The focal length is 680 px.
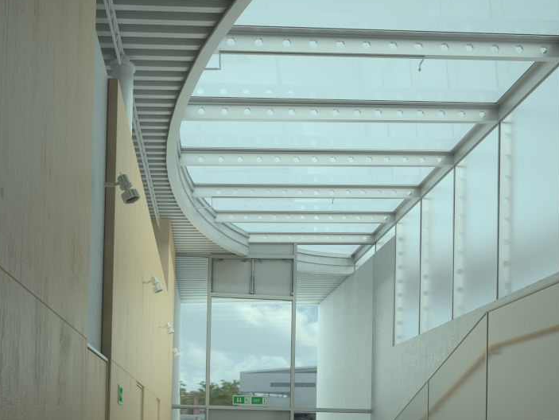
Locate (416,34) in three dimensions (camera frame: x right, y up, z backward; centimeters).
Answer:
(153, 186, -845)

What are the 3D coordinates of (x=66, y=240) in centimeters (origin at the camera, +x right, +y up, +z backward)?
(-102, -15, -336)

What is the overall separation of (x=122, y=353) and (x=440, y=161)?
26.8 feet

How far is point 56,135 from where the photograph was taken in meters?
3.22

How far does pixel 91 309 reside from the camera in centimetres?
450

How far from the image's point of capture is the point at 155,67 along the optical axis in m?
7.84

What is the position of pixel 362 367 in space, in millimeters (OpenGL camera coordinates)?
(1985, -3627, -15779)

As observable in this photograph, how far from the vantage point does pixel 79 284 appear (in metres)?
3.66

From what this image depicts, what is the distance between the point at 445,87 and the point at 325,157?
2533 millimetres

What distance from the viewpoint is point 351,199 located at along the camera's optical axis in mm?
14198

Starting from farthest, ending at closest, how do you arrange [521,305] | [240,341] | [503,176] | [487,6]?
[240,341] > [503,176] > [487,6] > [521,305]

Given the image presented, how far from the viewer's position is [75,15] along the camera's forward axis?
12.5 ft

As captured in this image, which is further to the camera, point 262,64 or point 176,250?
point 176,250

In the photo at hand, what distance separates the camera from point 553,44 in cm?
869

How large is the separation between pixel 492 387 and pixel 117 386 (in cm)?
316

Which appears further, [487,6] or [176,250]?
[176,250]

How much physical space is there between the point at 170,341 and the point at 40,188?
11.5 m

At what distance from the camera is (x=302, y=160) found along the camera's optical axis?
38.1 feet

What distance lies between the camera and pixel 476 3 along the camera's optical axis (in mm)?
7951

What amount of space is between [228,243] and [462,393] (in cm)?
958

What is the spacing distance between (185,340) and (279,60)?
8.33 meters

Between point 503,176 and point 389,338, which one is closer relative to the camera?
point 503,176

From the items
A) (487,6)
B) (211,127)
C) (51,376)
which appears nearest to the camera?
(51,376)
